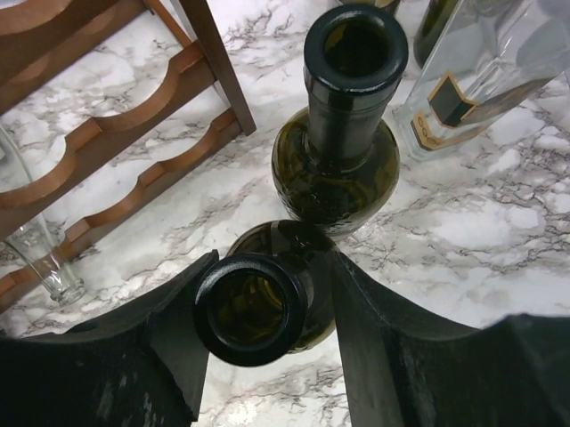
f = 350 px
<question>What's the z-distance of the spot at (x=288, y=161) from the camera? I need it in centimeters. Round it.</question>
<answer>19 cm</answer>
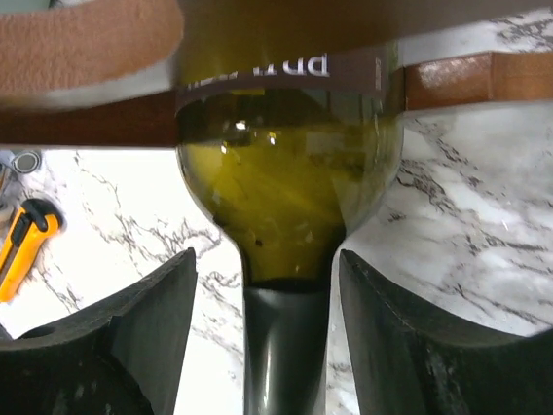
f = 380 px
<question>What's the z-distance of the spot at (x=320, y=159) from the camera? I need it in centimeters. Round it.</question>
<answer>11 cm</answer>
